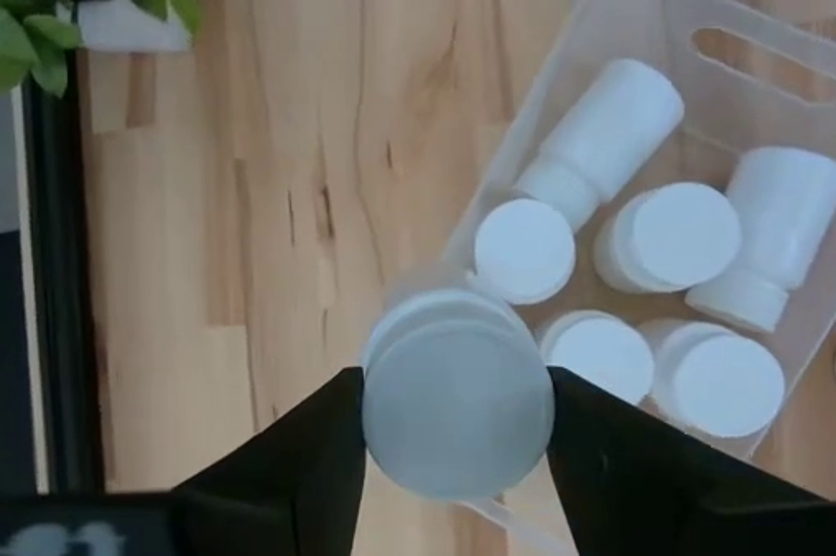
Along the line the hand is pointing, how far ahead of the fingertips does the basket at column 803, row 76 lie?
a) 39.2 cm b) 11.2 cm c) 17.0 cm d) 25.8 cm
c) 17.0 cm
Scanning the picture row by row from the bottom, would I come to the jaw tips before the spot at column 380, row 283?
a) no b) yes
b) yes
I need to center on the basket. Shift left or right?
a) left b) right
b) right
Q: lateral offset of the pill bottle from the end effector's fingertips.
Left 0.2 cm
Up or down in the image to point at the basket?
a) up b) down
a) up
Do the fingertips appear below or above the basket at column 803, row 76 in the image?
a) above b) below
b) below
